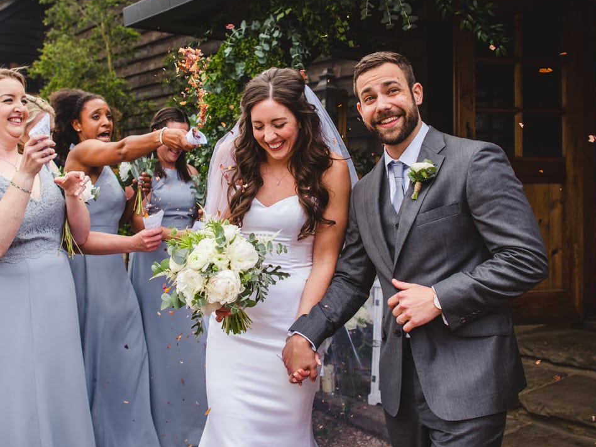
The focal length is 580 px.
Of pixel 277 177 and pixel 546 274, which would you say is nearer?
pixel 546 274

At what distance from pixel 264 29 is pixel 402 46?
6.49 feet

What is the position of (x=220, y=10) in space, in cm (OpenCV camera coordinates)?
(-66, -182, 482)

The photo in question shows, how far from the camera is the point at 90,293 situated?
3925 millimetres

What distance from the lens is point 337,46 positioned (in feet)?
17.1

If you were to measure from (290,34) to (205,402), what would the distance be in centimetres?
277

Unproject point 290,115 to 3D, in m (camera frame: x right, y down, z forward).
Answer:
(-0.04, -0.51, 2.74)

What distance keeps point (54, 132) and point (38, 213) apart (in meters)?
1.50

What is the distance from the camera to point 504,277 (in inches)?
81.7

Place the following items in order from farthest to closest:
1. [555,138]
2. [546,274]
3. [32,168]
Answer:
[555,138]
[32,168]
[546,274]

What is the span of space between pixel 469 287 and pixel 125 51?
1003 cm

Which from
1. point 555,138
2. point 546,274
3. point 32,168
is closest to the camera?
point 546,274

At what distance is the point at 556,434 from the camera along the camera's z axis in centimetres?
408

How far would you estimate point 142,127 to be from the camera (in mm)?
10649

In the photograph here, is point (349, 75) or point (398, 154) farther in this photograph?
point (349, 75)

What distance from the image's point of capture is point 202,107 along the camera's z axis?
14.1ft

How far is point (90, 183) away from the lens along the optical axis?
10.3 feet

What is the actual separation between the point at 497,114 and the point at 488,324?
401cm

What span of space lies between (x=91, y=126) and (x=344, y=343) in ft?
8.01

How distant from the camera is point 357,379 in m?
4.48

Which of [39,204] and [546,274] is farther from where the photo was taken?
[39,204]

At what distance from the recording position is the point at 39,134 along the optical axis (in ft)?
8.24

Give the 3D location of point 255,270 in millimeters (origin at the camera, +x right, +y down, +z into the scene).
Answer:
(-183, 195, 2484)
